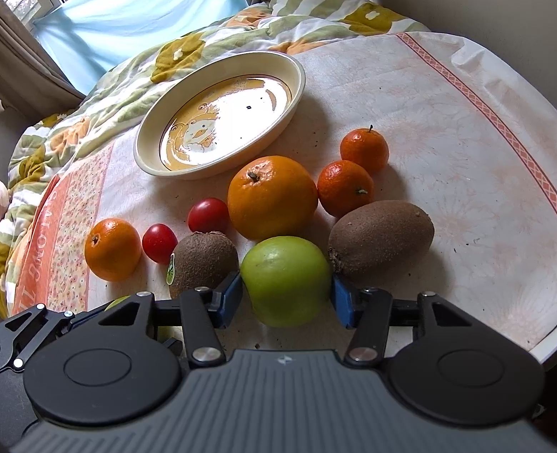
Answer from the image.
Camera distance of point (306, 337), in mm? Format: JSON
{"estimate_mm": 158}
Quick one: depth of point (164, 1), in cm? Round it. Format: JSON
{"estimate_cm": 94}
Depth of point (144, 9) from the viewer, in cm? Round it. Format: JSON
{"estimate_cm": 94}
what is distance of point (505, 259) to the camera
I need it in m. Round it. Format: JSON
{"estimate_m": 0.14}
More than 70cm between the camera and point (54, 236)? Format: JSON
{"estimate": false}
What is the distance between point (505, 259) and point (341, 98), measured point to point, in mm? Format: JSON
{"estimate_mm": 214}
